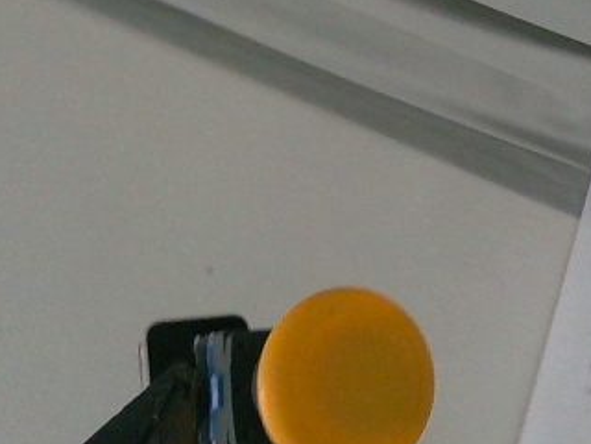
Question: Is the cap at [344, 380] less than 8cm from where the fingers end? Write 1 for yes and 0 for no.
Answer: 1

